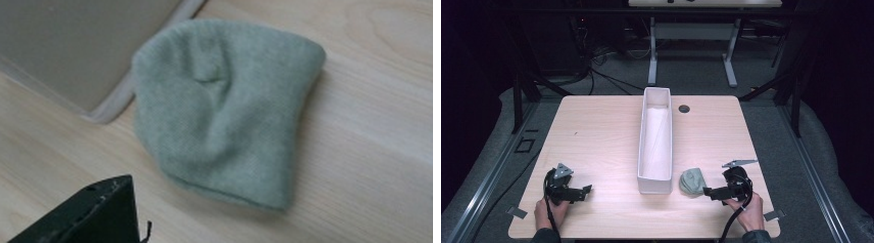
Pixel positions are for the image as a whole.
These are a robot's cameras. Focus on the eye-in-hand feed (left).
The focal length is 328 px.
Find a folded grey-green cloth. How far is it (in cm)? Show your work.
Location: (229, 111)
Endpoints: (196, 191), (238, 22)
Apparent span = √((238 − 196)² + (191 − 22)²) = 174 px
Physical span ≈ 7.8 cm
Depth = focal length × physical span ÷ apparent span = 328 × 7.8 ÷ 174 = 14.7 cm
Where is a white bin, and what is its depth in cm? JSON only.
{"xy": [60, 38], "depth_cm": 14.7}
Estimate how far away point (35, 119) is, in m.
0.205
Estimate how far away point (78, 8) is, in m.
0.147
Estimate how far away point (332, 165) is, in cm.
15.3
